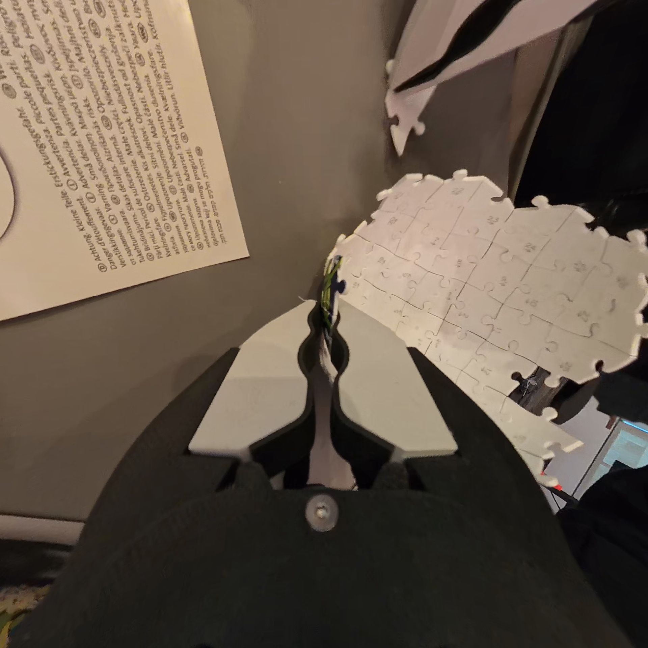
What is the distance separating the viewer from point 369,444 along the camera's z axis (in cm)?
6.6

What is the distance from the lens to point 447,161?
179mm

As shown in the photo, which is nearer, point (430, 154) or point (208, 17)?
point (208, 17)

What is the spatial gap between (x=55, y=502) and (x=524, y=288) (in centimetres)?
23.0

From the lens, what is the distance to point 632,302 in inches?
3.99

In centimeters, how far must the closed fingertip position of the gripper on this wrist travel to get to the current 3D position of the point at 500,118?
19.2

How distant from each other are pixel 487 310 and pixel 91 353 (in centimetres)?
17.9

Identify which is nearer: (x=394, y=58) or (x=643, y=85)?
(x=394, y=58)

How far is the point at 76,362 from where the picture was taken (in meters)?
0.104

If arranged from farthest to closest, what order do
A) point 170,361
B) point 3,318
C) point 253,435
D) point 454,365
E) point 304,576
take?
point 454,365 > point 170,361 > point 3,318 > point 253,435 > point 304,576

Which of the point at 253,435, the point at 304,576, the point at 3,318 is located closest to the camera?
the point at 304,576

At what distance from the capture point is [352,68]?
12.3 centimetres

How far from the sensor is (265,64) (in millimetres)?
104

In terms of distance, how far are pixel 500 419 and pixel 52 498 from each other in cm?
20.9

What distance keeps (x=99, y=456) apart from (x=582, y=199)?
0.357m

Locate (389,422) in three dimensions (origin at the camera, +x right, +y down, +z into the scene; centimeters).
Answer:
(1.7, 2.5, 6.9)

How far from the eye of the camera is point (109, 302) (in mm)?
103

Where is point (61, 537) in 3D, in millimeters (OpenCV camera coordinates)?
(-110, 90, 114)

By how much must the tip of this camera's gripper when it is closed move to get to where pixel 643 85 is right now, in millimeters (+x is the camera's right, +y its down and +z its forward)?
(228, -160, 51)

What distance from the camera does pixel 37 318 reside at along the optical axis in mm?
93

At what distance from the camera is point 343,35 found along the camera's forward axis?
0.116m

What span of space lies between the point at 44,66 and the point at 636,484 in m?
0.433

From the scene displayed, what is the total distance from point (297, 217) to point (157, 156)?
0.060 m

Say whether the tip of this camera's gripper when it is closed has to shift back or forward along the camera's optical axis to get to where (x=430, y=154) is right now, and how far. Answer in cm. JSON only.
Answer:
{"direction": "forward", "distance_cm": 2.6}

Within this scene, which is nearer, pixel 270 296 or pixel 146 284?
pixel 146 284

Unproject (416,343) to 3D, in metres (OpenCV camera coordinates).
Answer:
(0.053, 0.011, 0.155)

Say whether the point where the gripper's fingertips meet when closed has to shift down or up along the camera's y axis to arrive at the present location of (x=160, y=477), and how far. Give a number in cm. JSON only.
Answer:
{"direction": "down", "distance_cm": 4.3}
